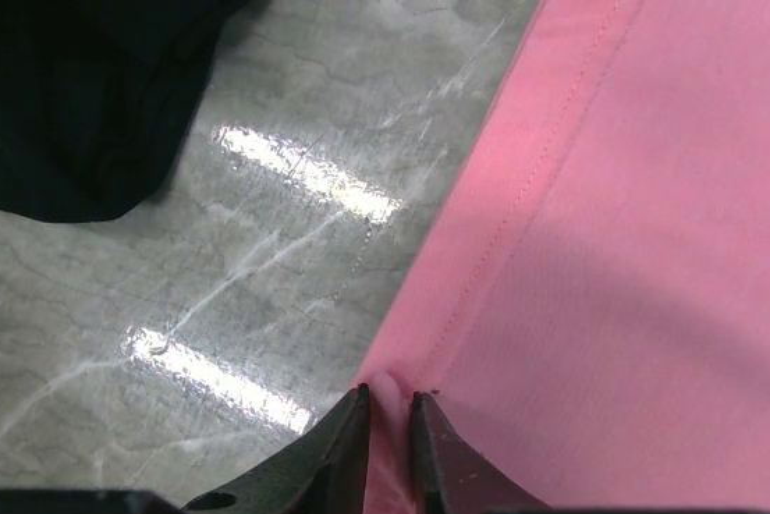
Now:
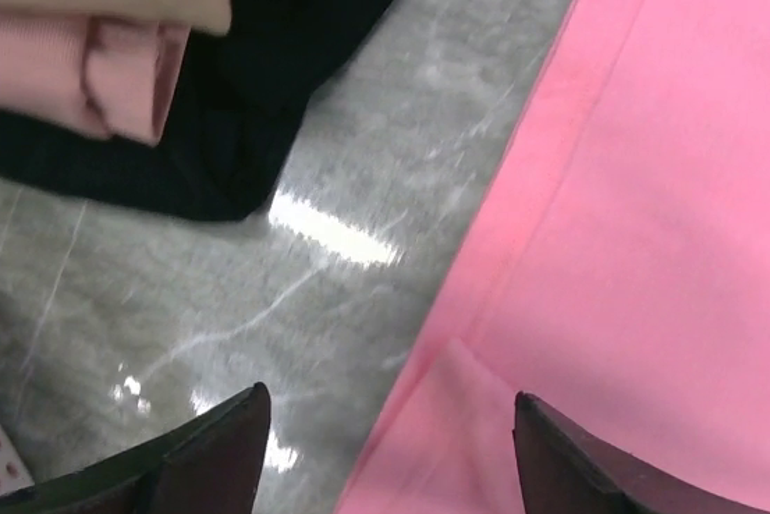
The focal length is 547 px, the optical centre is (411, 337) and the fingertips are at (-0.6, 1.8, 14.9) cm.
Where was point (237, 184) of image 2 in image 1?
[107, 169]
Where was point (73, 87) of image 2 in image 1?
out of view
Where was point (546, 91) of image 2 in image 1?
[547, 29]
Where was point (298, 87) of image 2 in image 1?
[189, 19]
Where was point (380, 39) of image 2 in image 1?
out of view
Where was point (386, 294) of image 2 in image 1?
[326, 311]
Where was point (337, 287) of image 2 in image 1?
[262, 302]
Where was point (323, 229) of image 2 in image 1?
[242, 225]
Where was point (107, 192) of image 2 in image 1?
out of view
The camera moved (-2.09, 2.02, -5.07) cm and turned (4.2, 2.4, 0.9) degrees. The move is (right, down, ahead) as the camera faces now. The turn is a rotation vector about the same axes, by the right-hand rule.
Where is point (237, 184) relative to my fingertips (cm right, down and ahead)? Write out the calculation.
In image 1: (107, 169)
Lens distortion: small
Without the rotation = (107, 169) rotated by (-4.2, -2.4, -0.9) degrees = (80, 213)
Shift in x = 80 - 237 = -157 px
Pixels from centre = 80 - 411 = -331 px
Depth = (focal length · move right - pixels from centre · move ahead) / shift = (547 · (-2.09) - (-331) · (-5.07)) / (-157) = (-1143.23 - 1678.17) / (-157) = -2821.4 / (-157) = 18.0 cm
Right of the camera = (x - centre x) · depth / focal length = (237 - 411) · 18.0 / 547 = -5.7 cm
Down from the camera = (y - centre y) · depth / focal length = (184 - 337) · 18.0 / 547 = -5.0 cm
From the fingertips = (right, down, depth) - fingertips = (-5.7, -5.0, 18.0) - (-0.6, 1.8, 14.9) = (-5.1, -6.8, 3.1) cm
Between the fingers? no
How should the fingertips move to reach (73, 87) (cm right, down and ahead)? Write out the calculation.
In image 1: out of view, so can't triangulate
Estimated depth ≈ 13.5 cm
Right of the camera ≈ -8.5 cm
Down from the camera ≈ -6.3 cm
From the fingertips = (right, down, depth) - fingertips = (-8.5, -6.3, 13.5) - (-0.6, 1.8, 14.9) = (-7.9, -8.1, -1.4) cm
Between the fingers? no
